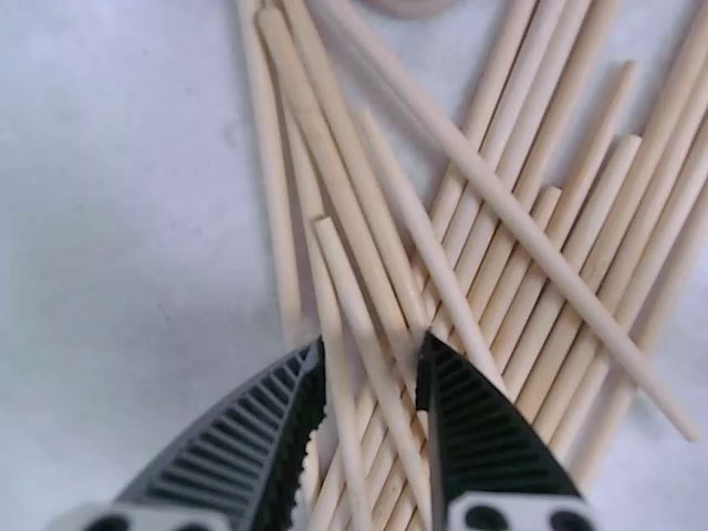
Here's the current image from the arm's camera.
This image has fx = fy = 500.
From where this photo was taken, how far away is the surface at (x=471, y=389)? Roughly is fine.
I'd estimate 11 cm.
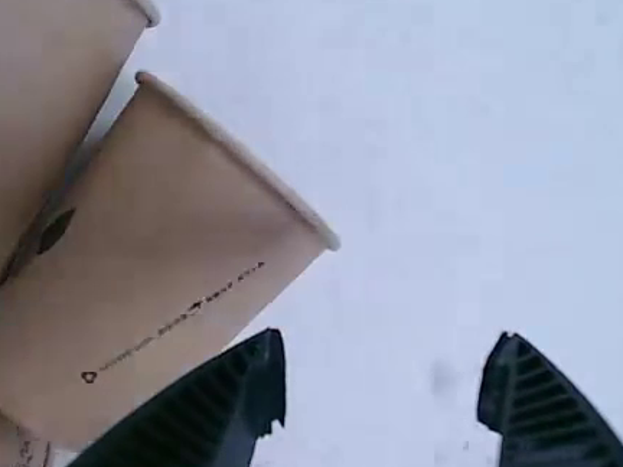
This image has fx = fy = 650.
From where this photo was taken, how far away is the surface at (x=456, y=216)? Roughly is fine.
I'd estimate 26 cm.
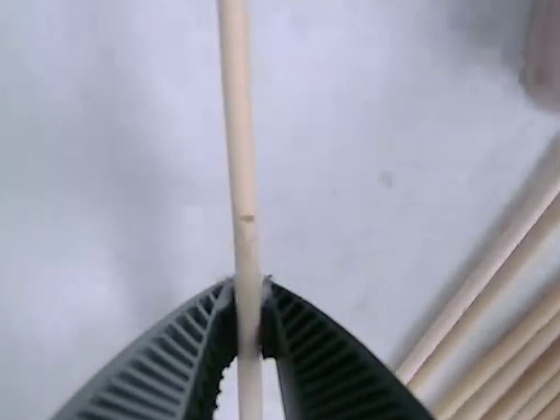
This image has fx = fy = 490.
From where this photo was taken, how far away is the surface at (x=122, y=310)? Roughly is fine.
I'd estimate 18 cm.
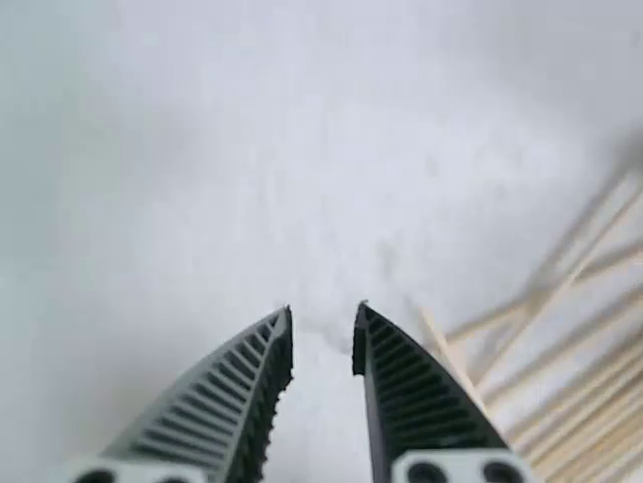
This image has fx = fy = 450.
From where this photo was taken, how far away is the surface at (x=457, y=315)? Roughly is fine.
I'd estimate 25 cm.
